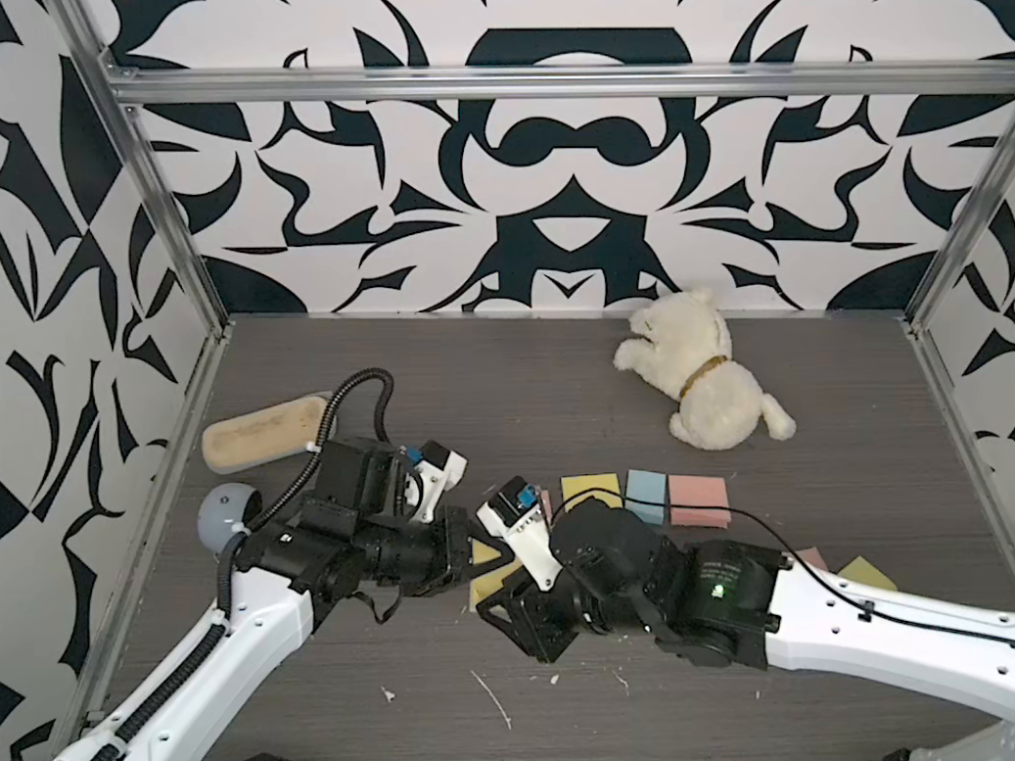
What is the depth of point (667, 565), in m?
0.55
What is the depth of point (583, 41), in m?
0.92
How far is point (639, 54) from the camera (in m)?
0.94
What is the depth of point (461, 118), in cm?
99.8
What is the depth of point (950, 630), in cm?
46.2
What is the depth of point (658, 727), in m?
0.83
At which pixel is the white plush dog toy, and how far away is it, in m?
(681, 345), 1.054 m
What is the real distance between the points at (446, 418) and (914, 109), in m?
0.77
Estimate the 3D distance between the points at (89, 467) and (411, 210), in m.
0.55
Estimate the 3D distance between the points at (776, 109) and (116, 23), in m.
0.84
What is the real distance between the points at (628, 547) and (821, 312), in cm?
88.3
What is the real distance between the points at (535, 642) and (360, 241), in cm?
73.8
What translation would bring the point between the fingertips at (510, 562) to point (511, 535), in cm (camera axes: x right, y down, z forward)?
0.6, -5.4, -13.3
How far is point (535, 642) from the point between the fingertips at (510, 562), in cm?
16.0
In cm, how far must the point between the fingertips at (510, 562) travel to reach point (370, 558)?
16.3
